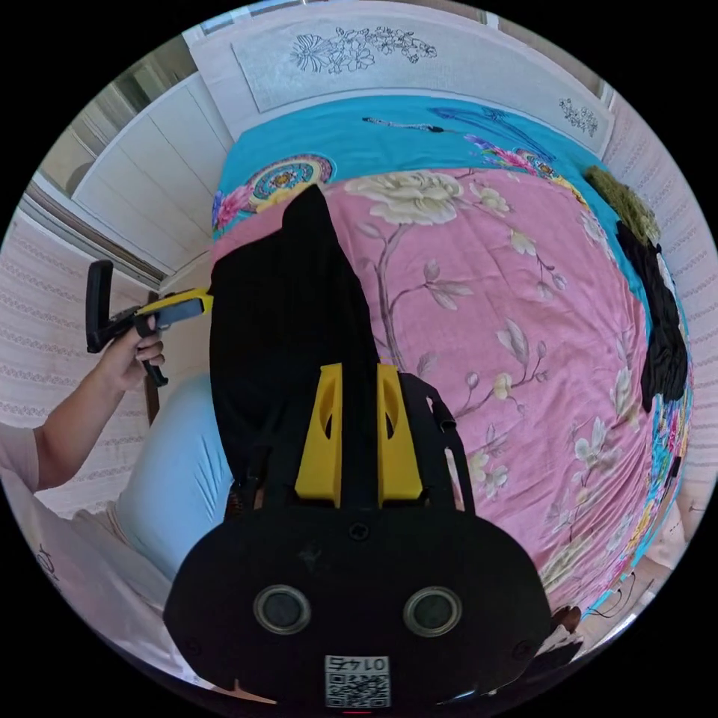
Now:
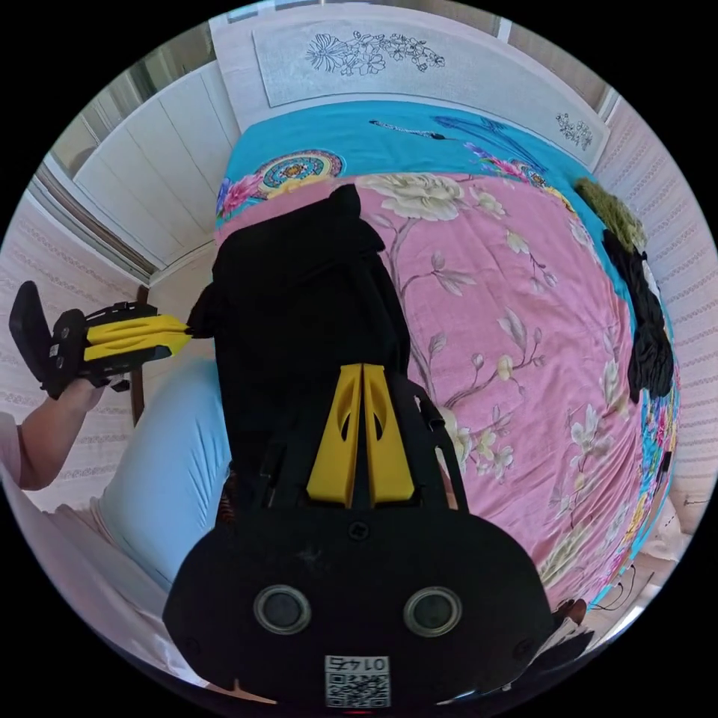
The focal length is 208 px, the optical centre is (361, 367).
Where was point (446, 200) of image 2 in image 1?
[444, 200]
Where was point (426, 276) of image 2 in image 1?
[417, 289]
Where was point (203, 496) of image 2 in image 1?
[209, 499]
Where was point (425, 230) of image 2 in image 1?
[418, 237]
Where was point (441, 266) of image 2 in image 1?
[435, 277]
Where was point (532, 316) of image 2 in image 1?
[537, 327]
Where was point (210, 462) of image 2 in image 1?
[215, 468]
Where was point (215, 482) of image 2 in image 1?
[220, 485]
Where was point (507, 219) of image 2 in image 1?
[511, 216]
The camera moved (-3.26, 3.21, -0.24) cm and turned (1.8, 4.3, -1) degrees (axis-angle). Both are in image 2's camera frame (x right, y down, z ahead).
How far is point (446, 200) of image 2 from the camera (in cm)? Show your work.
In image 1: (444, 200)
Lens distortion: too large to triangulate
Estimated depth ≈ 28.7 cm
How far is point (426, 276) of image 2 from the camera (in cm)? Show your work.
In image 1: (417, 289)
Lens distortion: too large to triangulate
Estimated depth ≈ 25.0 cm
